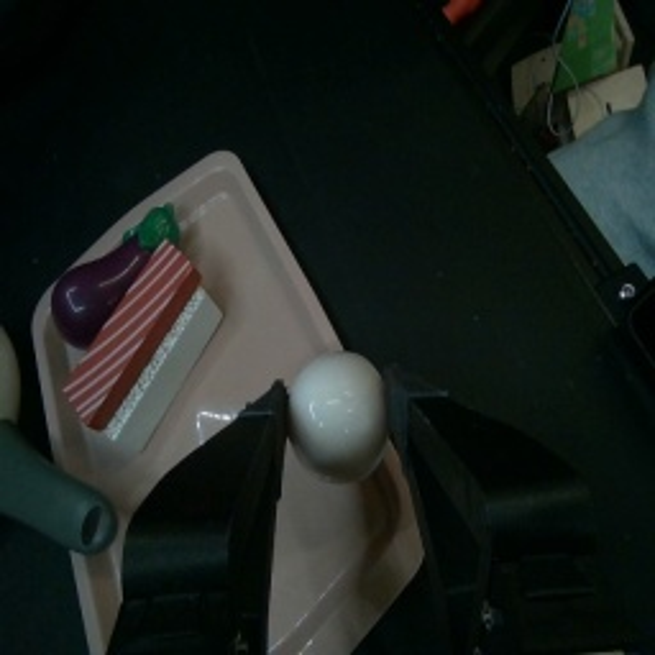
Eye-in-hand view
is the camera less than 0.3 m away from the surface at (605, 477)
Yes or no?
yes

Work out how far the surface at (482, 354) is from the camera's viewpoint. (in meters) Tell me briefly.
Depth: 0.185 m.

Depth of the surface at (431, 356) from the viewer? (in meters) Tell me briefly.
I'd say 0.189 m.

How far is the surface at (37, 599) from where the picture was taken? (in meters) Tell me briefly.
Maybe 0.194 m.

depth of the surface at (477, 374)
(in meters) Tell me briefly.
It's about 0.183 m away.

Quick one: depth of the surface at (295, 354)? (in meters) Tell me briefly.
Close to 0.200 m.

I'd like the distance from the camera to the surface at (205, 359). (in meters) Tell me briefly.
Looks like 0.209 m.

